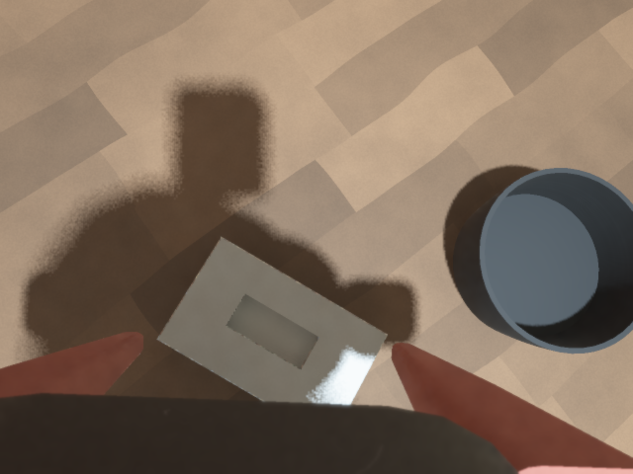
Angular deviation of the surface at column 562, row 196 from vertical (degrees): 7
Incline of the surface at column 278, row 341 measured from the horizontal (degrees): 0
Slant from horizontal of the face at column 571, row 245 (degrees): 0
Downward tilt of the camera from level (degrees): 80
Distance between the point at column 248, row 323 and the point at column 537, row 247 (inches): 5
